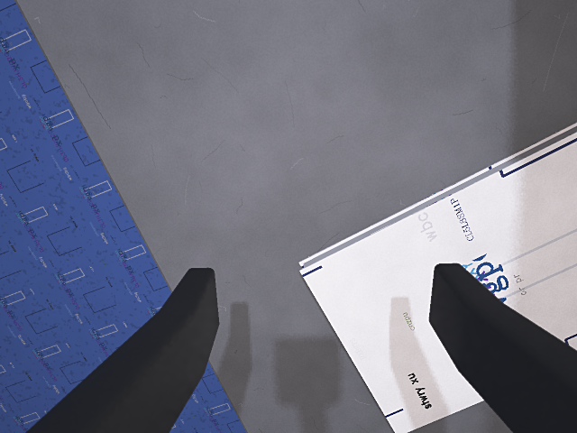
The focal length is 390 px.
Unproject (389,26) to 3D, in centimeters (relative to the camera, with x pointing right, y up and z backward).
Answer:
(4.7, 8.8, -18.1)

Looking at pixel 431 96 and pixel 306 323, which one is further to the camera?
pixel 306 323

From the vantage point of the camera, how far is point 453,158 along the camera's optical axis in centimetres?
19.9

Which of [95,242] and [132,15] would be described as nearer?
[132,15]

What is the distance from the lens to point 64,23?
179mm

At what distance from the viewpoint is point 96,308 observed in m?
0.994

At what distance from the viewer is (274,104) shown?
19.1cm

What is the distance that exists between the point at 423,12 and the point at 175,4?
0.373 feet

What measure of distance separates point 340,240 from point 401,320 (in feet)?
0.184

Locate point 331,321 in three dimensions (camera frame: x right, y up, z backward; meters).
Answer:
(0.024, -0.058, -0.214)

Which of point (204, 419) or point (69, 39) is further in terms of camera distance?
point (204, 419)

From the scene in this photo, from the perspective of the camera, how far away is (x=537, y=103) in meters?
0.192

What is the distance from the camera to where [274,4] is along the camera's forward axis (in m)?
0.177

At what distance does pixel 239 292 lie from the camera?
0.221 metres

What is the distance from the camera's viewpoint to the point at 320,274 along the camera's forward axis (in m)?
0.205

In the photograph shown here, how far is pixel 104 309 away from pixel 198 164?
3.087 feet

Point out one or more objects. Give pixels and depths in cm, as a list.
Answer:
- book [471,228]: 19.9 cm

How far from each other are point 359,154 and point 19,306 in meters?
1.101
